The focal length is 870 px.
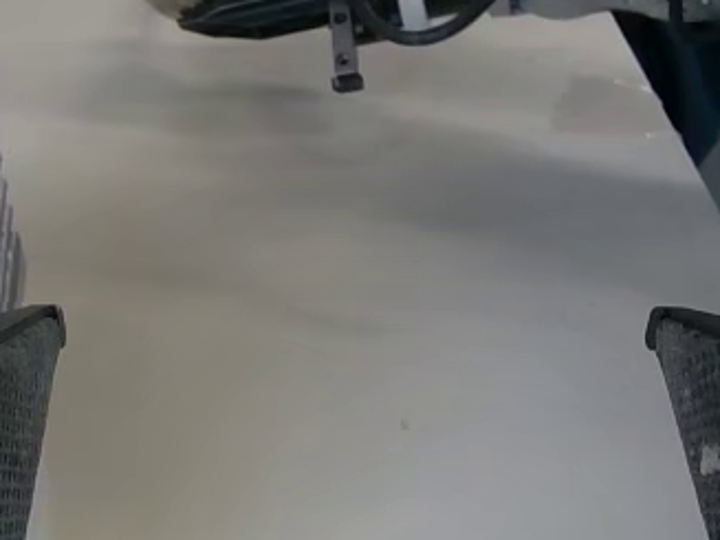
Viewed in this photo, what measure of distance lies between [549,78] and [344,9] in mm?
154

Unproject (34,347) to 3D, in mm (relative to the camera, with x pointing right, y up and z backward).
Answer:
(-35, -8, -90)

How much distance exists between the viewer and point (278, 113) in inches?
15.81

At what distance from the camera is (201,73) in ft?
1.390

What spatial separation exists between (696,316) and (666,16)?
28.8cm

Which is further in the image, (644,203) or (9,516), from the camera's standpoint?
(644,203)

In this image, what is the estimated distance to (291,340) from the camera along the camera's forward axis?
11.49 inches

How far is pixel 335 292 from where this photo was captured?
0.313 metres

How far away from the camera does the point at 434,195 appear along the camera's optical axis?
361mm

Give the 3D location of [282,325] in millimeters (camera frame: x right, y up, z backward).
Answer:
(-27, -19, -297)

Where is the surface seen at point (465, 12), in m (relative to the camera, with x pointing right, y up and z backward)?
(0.041, 0.103, -0.354)

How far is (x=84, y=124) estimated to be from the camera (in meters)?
0.382

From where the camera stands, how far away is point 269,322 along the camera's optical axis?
11.71 inches

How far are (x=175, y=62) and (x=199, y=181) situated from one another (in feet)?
0.345

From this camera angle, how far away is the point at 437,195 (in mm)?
361

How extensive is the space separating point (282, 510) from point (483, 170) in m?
0.189

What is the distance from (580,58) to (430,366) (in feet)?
0.850

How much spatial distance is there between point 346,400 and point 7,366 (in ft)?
0.642

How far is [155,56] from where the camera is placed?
0.434 m
